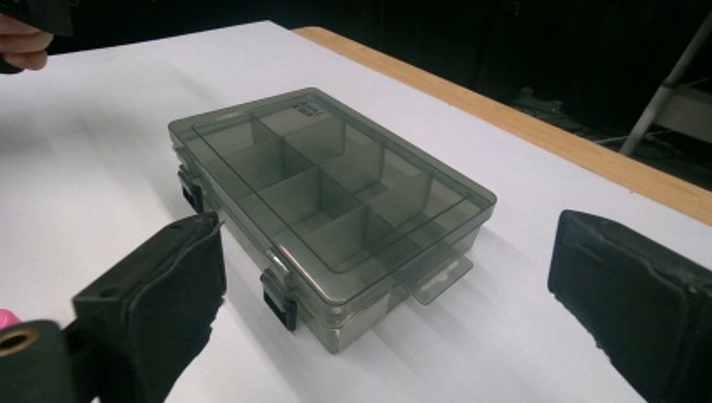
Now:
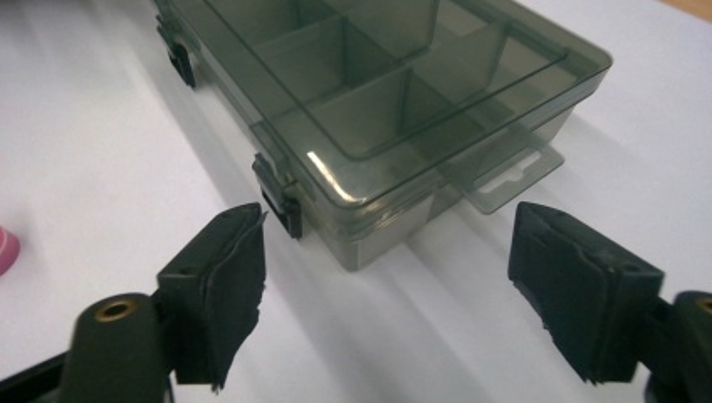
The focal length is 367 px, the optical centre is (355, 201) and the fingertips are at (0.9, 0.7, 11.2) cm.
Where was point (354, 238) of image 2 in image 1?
[336, 326]
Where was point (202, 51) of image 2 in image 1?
[216, 190]
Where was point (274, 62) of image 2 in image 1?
[271, 200]
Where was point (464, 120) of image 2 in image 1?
[407, 241]
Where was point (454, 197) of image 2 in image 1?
[404, 294]
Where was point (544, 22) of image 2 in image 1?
[455, 171]
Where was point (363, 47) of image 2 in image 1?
[334, 189]
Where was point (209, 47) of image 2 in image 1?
[224, 189]
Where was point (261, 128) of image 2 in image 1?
[271, 252]
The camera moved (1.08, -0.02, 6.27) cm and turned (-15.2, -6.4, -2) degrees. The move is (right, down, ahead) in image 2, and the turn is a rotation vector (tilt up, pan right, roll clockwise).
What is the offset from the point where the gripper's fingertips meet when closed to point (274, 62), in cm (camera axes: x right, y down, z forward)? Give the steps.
Same point in image 1: (271, 200)
Lens distortion: small
Corrected for the turn = (271, 200) rotated by (15.2, 6.4, 2) degrees = (313, 99)
Shift in x = 313 - 274 = 39 px
Pixels from centre = 313 - 355 = -42 px
Depth = (focal length * move right - pixels from centre * move ahead) / shift = (367 * 1.08 - (-42) * 6.27) / 39 = (396.36 - (-263.34)) / 39 = 659.7 / 39 = 16.9 cm
Right of the camera = (x - centre x) * depth / focal length = (274 - 355) * 16.9 / 367 = -3.7 cm
Down from the camera = (y - centre y) * depth / focal length = (62 - 201) * 16.9 / 367 = -6.4 cm
Offset = (right, down, depth) - fingertips = (-3.7, -6.4, 16.9) - (0.9, 0.7, 11.2) = (-4.6, -7.1, 5.7) cm
Would the fingertips close on that exact spot? no
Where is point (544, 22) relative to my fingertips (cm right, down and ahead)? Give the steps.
Same point in image 1: (455, 171)
Lens distortion: small
Corrected for the turn = (455, 171) rotated by (15.2, 6.4, 2) degrees = (511, 70)
Shift in y = 70 - 22 = 48 px
Pixels from centre = 70 - 201 = -131 px
Depth = (focal length * move down - pixels from centre * move ahead) / shift = (367 * (-0.02) - (-131) * 6.27) / 48 = (-7.34 - (-821.37)) / 48 = 814.03 / 48 = 17.0 cm
Right of the camera ≈ 8.9 cm
Down from the camera ≈ -8.4 cm
Offset = (right, down, depth) - fingertips = (8.9, -8.4, 17.0) - (0.9, 0.7, 11.2) = (8.0, -9.1, 5.8) cm
Would the fingertips close on that exact spot? no
